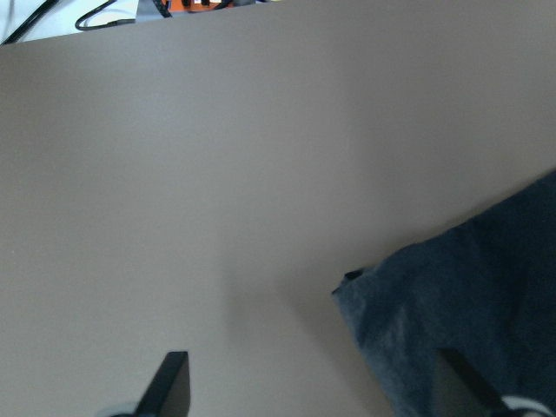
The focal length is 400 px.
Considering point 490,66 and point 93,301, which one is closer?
point 93,301

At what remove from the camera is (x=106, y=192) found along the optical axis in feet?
0.69

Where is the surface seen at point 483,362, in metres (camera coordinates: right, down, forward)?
(0.090, 0.066, 0.176)

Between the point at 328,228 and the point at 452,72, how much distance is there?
116 millimetres

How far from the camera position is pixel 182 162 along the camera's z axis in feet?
0.70

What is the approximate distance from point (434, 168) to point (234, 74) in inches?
4.76

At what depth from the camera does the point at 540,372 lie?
0.17m

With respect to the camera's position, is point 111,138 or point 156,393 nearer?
point 156,393

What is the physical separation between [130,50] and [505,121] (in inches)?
8.31

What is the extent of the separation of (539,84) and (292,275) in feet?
0.58

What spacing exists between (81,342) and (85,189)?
0.08 metres

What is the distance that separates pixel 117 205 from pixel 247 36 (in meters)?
0.12

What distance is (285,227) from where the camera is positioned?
8.11 inches

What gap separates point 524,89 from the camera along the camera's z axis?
22.6cm

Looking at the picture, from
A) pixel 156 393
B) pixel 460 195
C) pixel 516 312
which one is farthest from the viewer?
pixel 460 195

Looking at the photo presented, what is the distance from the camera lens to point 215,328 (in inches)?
7.58

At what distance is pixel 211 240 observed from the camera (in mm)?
204

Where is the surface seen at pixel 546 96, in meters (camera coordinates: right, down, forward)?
(0.150, -0.064, 0.225)

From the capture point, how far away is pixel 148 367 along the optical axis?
0.618 feet

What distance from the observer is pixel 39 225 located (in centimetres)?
20.6

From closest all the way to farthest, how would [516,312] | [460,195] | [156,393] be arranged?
[156,393], [516,312], [460,195]

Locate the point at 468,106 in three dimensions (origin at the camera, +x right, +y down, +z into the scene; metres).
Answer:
(0.105, -0.058, 0.223)
